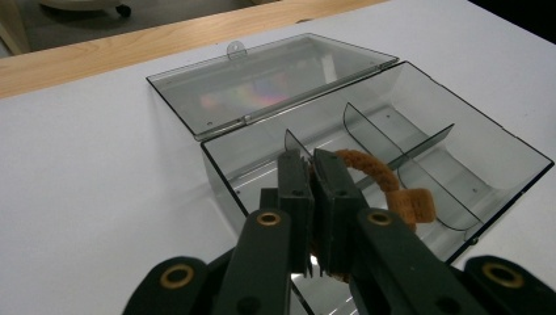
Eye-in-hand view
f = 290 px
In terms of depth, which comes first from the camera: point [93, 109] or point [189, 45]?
point [93, 109]

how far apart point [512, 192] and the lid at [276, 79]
18.6 cm

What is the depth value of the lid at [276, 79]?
24.5 cm

